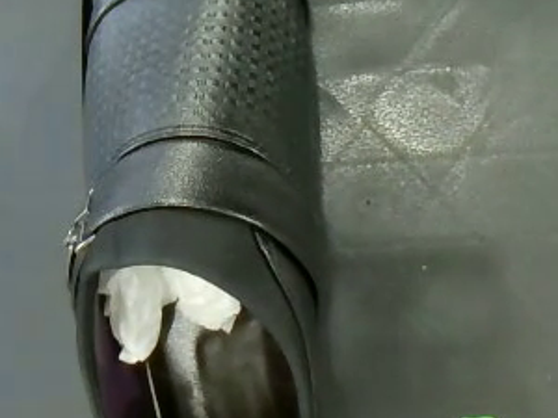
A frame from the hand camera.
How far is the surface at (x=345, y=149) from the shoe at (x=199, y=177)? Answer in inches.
3.8 in
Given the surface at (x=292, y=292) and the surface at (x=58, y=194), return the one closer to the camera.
the surface at (x=292, y=292)
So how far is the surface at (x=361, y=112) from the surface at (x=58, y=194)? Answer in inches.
5.1 in
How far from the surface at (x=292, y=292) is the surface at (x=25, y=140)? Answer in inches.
6.2 in
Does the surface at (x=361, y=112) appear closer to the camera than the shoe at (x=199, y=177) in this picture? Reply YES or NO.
NO
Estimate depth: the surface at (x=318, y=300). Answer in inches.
7.9 in
